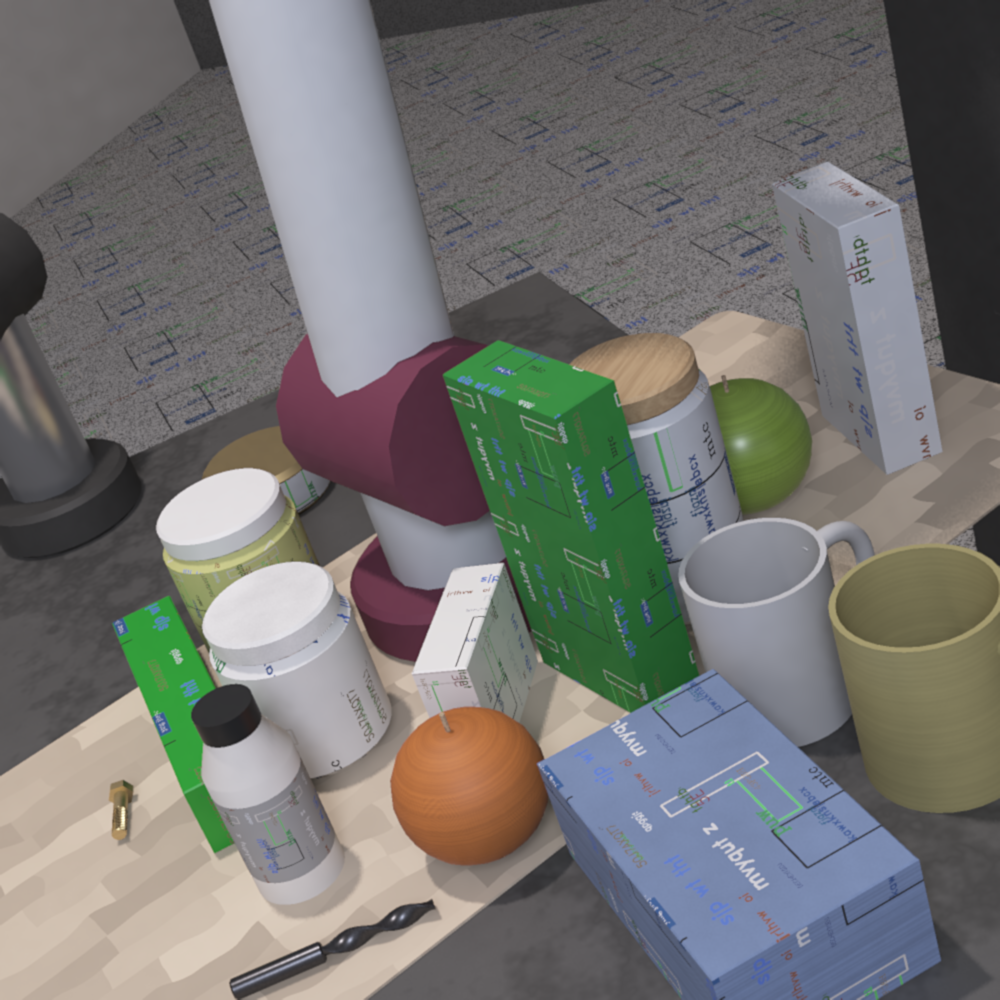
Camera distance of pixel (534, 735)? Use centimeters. 86.2 centimetres
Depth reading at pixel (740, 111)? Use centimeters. 321.8 centimetres
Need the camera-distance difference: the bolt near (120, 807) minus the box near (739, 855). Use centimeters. 22.6 centimetres
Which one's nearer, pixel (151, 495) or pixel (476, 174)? Pixel (151, 495)
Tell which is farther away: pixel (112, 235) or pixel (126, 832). Pixel (112, 235)
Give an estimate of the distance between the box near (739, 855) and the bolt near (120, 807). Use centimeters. 37.7 centimetres
